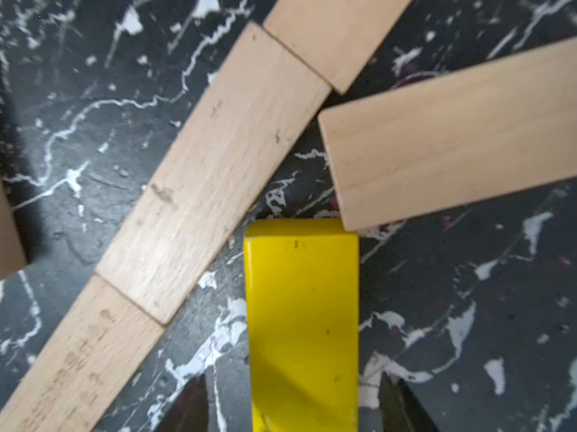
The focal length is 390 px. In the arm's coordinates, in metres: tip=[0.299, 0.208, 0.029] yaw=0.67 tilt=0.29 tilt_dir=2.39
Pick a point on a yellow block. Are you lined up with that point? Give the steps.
Yellow block: at (302, 306)
Where the gripper would land: (299, 391)
Offset right in the picture ~ 0.000 m
Offset up in the picture ~ 0.021 m
Picture right, in the arm's axes = (cos(yaw), sin(yaw)) = (cos(0.67), sin(0.67)) = (0.784, 0.621)
Picture up, in the arm's axes = (-sin(yaw), cos(yaw)) = (-0.621, 0.784)
Move = offset right * picture right + offset up * picture up = 0.000 * (0.784, 0.621) + 0.021 * (-0.621, 0.784) = (-0.013, 0.016) m
New position = tip + move = (0.299, 0.208) + (-0.013, 0.016) = (0.286, 0.224) m
Distance to move = sqrt((-0.013)**2 + 0.016**2) = 0.021 m
Lined up (within 0.02 m)? 0.021 >= 0.02, so no
